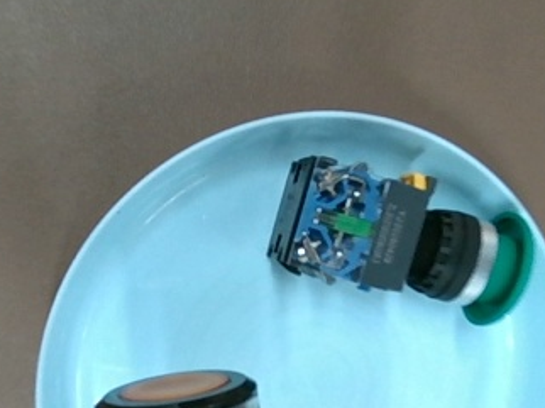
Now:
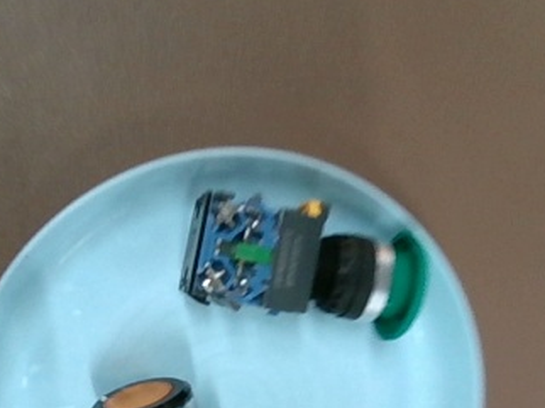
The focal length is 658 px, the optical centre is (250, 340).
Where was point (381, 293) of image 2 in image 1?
[481, 277]
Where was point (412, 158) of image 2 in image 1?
[524, 131]
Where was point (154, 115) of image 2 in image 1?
[257, 68]
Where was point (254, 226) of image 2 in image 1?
[357, 196]
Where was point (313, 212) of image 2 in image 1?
[419, 186]
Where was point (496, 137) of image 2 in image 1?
out of view
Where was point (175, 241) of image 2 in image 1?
[268, 203]
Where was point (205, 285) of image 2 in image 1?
[300, 254]
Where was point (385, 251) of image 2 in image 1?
[487, 232]
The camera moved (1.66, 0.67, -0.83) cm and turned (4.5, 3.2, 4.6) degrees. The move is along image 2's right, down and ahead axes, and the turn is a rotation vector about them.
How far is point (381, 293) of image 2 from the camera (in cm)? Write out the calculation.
In image 1: (481, 277)
Lens distortion: small
Corrected for the turn = (481, 277) rotated by (-4.5, -3.2, -4.6) degrees = (436, 313)
Parallax in x = 436 - 381 = 55 px
Pixels from centre = 436 - 250 = 186 px
Depth = (focal length * move right - pixels from centre * move ahead) / parallax = (658 * 1.66 - 186 * (-0.83)) / 55 = (1092.28 - (-154.38)) / 55 = 1246.66 / 55 = 22.7 cm
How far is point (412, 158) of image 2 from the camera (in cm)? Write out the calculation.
In image 1: (524, 131)
Lens distortion: small
Corrected for the turn = (524, 131) rotated by (-4.5, -3.2, -4.6) degrees = (462, 171)
Parallax in x = 462 - 412 = 50 px
Pixels from centre = 462 - 250 = 212 px
Depth = (focal length * move right - pixels from centre * move ahead) / parallax = (658 * 1.66 - 212 * (-0.83)) / 50 = (1092.28 - (-175.96)) / 50 = 1268.24 / 50 = 25.4 cm
